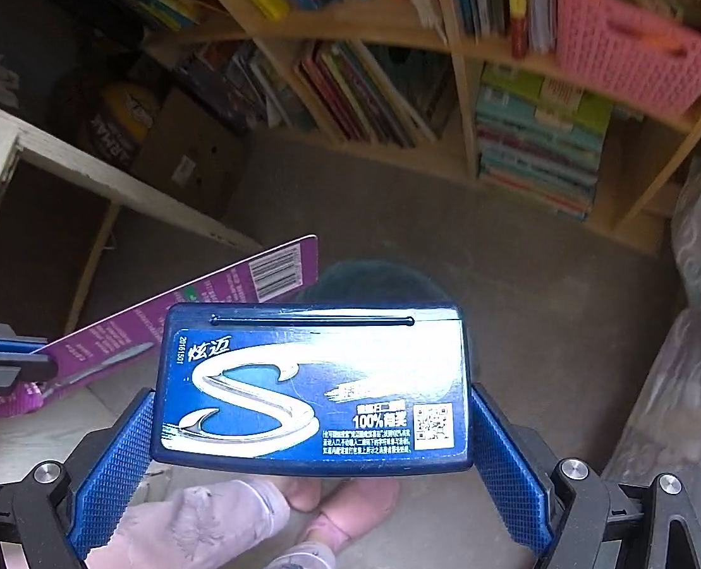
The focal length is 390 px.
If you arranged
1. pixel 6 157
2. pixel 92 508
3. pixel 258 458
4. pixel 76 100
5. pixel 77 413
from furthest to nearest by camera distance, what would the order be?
pixel 77 413
pixel 76 100
pixel 6 157
pixel 258 458
pixel 92 508

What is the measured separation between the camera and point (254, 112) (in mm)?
792

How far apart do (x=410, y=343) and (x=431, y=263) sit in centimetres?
61.5

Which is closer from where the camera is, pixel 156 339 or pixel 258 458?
pixel 258 458

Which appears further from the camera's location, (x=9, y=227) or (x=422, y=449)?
(x=9, y=227)

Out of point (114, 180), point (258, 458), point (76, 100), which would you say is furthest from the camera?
point (76, 100)

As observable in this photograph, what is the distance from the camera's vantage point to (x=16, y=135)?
27.7 centimetres

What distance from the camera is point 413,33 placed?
0.372 metres

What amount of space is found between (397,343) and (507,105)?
0.498 m

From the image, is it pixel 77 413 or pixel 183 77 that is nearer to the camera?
pixel 183 77

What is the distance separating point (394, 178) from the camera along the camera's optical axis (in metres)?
0.756

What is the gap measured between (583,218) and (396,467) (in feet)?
2.229

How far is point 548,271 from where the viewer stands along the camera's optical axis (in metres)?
0.635

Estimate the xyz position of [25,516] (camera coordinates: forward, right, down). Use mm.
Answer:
(44, -60, 45)

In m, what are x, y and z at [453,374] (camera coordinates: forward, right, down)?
(0.101, 0.028, 0.024)

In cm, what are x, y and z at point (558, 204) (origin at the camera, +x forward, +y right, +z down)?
(60.9, 37.3, -14.1)

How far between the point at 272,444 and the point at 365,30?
463mm

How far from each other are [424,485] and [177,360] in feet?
2.139

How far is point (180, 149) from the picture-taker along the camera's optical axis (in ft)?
2.212

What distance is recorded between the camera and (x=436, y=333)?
0.106 m

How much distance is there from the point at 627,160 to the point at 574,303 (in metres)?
0.275

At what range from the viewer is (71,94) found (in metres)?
0.572

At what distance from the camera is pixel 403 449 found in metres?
0.092
